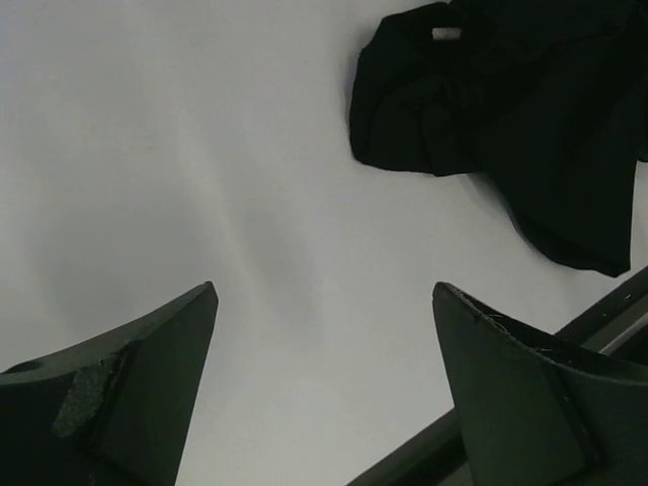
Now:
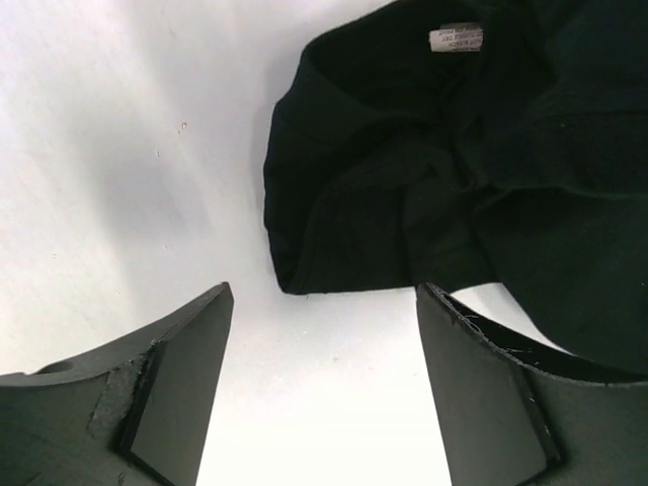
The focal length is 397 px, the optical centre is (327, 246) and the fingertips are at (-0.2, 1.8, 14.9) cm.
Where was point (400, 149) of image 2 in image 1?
[424, 76]
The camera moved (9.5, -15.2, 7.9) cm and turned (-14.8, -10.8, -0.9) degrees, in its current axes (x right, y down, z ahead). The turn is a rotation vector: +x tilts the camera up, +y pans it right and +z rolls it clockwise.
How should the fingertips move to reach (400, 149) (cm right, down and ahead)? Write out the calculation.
Match in image 1: (424, 76)
Lens distortion: small
With the camera's turn undone = (424, 76) rotated by (14.8, 10.8, 0.9) degrees = (538, -82)
Parallax in y = -82 - 149 = -231 px
Pixels from centre = -82 - 246 = -328 px
Depth = (focal length * move down - pixels from centre * move ahead) / parallax = (397 * (-15.2) - (-328) * 7.9) / (-231) = (-6034.4 - (-2591.2)) / (-231) = -3443.2 / (-231) = 14.9 cm
Right of the camera = (x - centre x) * depth / focal length = (400 - 327) * 14.9 / 397 = 2.7 cm
Down from the camera = (y - centre y) * depth / focal length = (149 - 246) * 14.9 / 397 = -3.6 cm
From the fingertips = (right, down, depth) - fingertips = (2.7, -3.6, 14.9) - (-0.2, 1.8, 14.9) = (2.9, -5.4, 0.0) cm
If I closed now, would that point be between the fingertips? no
